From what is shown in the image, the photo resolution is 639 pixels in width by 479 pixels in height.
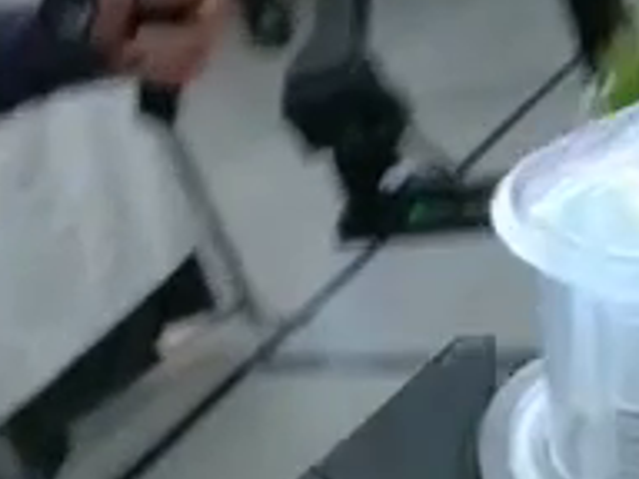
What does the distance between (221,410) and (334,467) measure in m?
2.609

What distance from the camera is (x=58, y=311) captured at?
2607mm

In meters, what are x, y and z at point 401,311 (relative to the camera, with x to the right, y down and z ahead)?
(0.219, 0.182, 2.765)

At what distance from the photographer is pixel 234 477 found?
233.3 cm

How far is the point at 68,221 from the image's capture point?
263.1 cm

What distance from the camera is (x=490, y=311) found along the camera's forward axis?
8.432 ft

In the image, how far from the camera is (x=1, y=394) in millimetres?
2470

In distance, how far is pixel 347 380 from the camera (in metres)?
2.534

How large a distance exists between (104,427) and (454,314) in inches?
35.20

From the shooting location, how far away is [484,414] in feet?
0.289

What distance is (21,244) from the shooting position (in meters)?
2.527

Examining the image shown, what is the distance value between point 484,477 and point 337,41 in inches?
29.65

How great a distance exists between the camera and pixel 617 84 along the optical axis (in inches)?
25.91

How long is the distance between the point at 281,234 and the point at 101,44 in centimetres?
275.5

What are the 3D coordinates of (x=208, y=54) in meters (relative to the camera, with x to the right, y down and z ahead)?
(-0.068, -0.119, 0.708)

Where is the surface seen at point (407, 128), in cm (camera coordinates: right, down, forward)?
(7.6, -9.3, 88.8)
